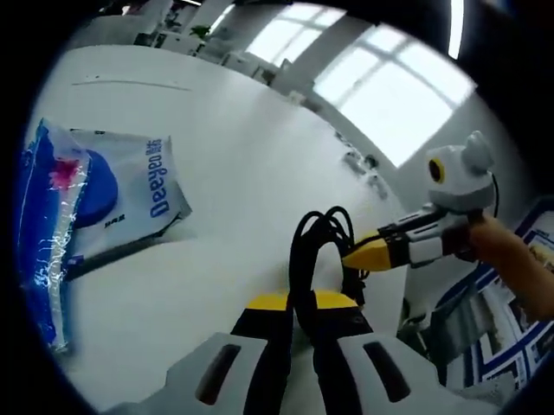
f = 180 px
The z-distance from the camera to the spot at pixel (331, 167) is forty-nine centimetres.
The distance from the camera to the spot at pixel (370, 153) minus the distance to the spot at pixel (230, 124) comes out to one hundred seventy centimetres.
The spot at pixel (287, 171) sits twenty-nine centimetres from the camera.
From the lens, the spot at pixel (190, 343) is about seven centimetres away.
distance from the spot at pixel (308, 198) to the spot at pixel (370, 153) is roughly two hundred three centimetres
